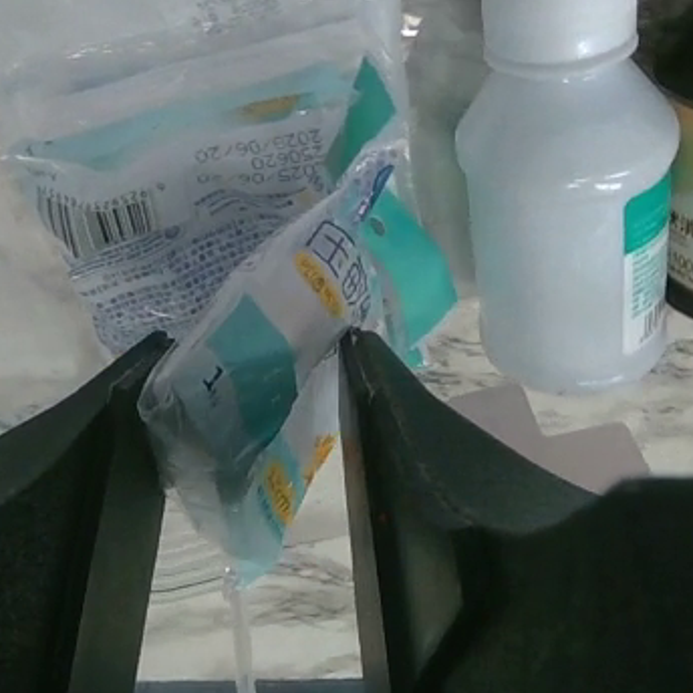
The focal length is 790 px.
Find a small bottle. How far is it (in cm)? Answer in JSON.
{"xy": [567, 135], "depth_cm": 15.2}
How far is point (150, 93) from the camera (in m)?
0.161
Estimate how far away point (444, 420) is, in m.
0.098
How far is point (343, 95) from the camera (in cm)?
16.0
